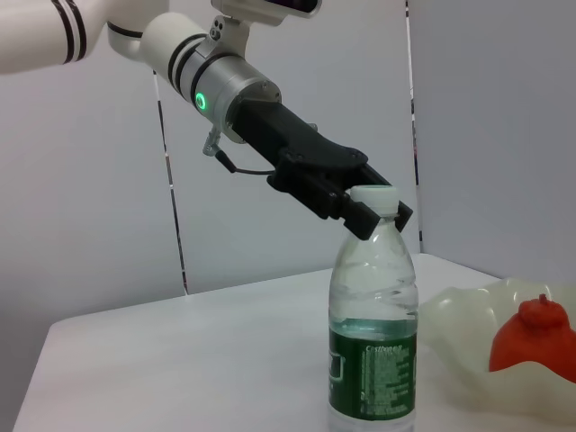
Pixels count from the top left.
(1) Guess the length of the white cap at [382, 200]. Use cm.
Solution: Approx. 3.3 centimetres.
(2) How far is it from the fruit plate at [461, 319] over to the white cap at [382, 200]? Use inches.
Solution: Approx. 8.5 inches.
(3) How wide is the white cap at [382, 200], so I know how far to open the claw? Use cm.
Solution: Approx. 1.8 centimetres.
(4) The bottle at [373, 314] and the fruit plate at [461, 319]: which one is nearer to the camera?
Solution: The bottle.
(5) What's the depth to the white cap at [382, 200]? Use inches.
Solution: Approx. 14.8 inches.
